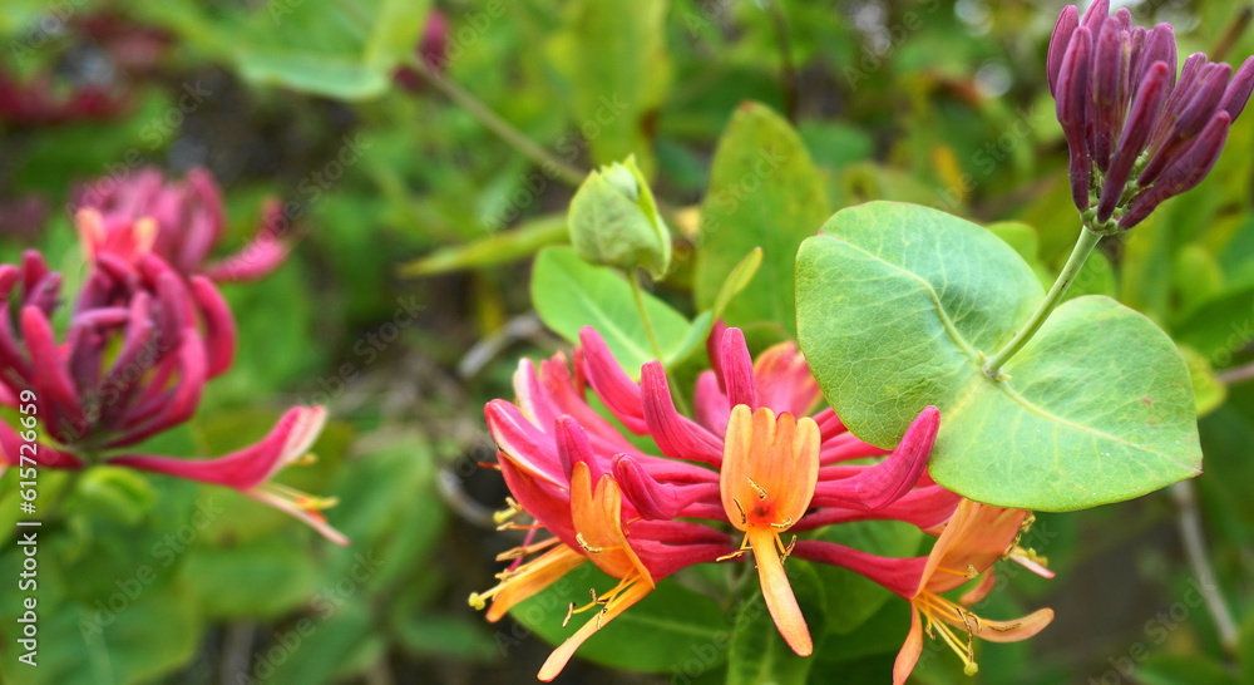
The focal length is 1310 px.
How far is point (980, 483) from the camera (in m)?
0.151
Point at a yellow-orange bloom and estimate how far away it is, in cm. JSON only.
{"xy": [770, 499], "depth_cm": 15.7}
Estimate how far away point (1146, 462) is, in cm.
15.0
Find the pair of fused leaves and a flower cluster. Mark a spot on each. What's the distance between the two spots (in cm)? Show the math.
Pair of fused leaves: at (941, 338), depth ≈ 16.4 cm
Flower cluster: at (721, 488), depth ≈ 15.6 cm
Difference in the image plane ≈ 3.3 cm
Depth difference = 16.4 − 15.6 = 0.8 cm
Total distance = √(difference in the image plane² + depth difference²) = √(3.3² + 0.8²) = 3.4 cm
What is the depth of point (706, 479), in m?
0.169
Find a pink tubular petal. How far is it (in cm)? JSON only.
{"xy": [243, 459], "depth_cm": 21.6}
